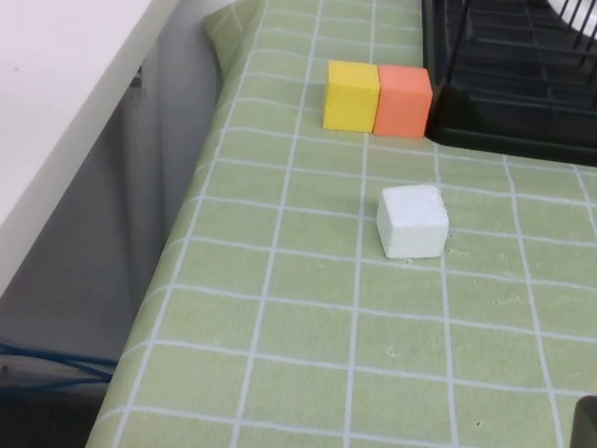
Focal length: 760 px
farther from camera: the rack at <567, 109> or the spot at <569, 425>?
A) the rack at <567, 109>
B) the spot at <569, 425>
A
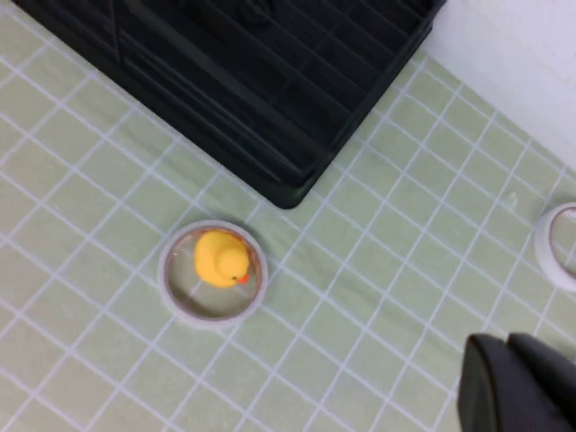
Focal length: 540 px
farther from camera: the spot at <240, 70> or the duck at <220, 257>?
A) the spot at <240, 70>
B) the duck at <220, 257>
A
